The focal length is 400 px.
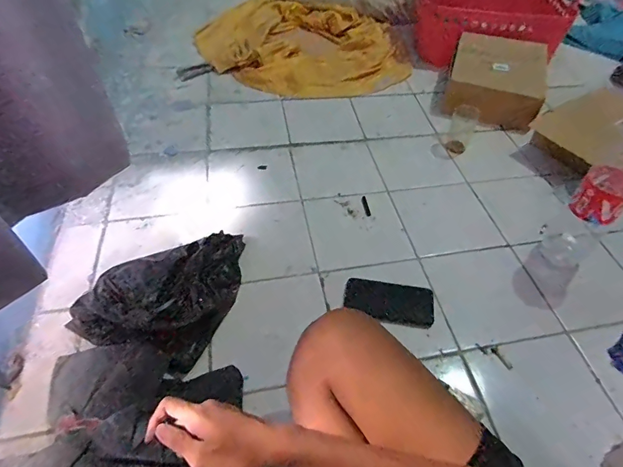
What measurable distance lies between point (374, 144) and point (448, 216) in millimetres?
295

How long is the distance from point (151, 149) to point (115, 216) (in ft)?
0.740

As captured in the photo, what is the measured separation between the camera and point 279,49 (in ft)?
4.262

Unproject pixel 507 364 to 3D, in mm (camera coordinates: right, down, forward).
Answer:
(327, 218, 651)

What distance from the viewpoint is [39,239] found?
797 millimetres

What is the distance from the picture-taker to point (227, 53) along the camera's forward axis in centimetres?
128.7

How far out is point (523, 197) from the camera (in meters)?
0.913

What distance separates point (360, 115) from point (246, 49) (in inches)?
17.91

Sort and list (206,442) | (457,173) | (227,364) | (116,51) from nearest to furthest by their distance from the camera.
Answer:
(206,442)
(227,364)
(457,173)
(116,51)

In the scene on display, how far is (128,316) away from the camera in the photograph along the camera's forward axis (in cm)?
64.2

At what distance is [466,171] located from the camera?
1083 millimetres

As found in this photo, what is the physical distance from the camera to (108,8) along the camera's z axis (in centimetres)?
127.2

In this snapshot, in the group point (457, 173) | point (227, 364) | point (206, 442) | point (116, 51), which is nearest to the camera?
point (206, 442)

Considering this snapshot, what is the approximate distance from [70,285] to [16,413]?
0.207m

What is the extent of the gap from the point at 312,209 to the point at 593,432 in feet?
2.050

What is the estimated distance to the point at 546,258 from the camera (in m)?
0.793

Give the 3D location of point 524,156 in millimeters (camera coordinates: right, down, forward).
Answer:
(564, -204, 1030)

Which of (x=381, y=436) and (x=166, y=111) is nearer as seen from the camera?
(x=381, y=436)

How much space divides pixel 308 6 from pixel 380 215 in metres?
0.969

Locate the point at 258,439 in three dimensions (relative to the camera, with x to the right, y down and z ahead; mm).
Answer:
(-51, 203, 401)

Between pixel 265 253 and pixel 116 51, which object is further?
pixel 116 51

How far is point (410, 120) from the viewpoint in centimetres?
111.5

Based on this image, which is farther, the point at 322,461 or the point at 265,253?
the point at 265,253
